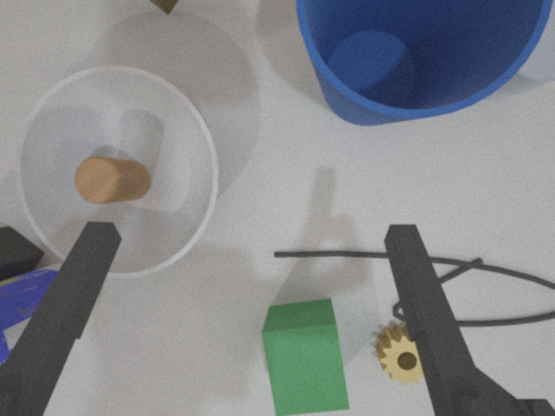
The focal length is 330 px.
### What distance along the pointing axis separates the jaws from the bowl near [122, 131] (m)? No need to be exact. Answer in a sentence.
The bowl near [122, 131] lies ahead of the gripper tips, along the gripper axis, by 0.11 m.

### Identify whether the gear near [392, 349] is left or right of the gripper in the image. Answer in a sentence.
To line up with the gear near [392, 349], the gripper must shift right.

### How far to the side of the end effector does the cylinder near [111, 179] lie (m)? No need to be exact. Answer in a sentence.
To be in line with the cylinder near [111, 179], the fingertips should slide 0.08 m left.

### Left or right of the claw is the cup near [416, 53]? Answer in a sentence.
In the photo, the cup near [416, 53] is found to the right of the gripper.

